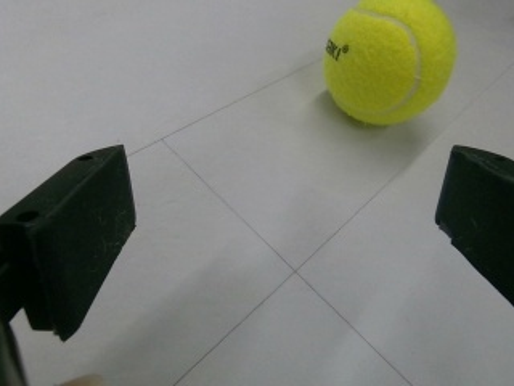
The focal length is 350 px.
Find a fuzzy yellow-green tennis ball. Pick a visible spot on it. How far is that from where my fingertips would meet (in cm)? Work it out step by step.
Where the fingertips would meet: pixel (278, 177), depth: about 10.8 cm
Fuzzy yellow-green tennis ball: pixel (389, 58), depth: about 15.8 cm
Ahead = object depth - fingertip depth = 15.8 - 10.8 = 5.0 cm
Right of the fingertips: about 5.3 cm
Down from the fingertips: about -5.7 cm
Total distance = sqrt(ahead^2 + right^2 + down^2) = sqrt(5.0^2 + 5.3^2 + (-5.7)^2) = 9.3 cm
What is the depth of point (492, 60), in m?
0.274
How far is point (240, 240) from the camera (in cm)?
14.5
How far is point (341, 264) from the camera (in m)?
0.146
